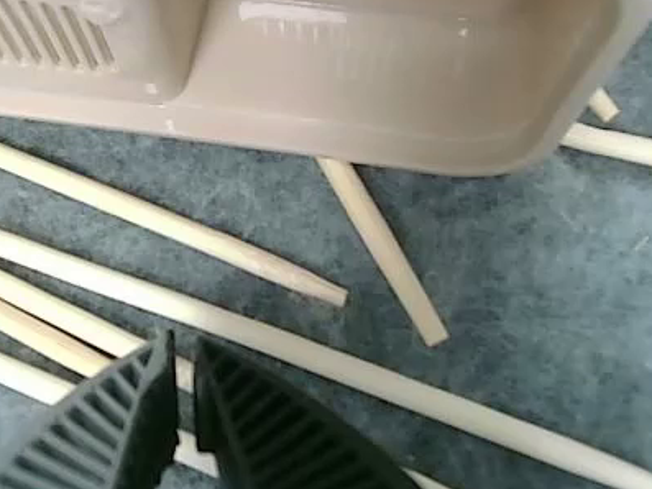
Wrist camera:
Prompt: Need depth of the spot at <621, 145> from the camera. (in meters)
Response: 0.166m

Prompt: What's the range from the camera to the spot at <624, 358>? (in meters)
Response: 0.156m

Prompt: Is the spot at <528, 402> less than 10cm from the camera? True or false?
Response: false

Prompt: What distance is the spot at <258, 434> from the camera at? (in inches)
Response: 4.1in

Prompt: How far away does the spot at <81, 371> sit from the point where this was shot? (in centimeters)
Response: 15.8cm

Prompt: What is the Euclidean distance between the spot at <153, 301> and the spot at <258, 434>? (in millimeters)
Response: 63mm

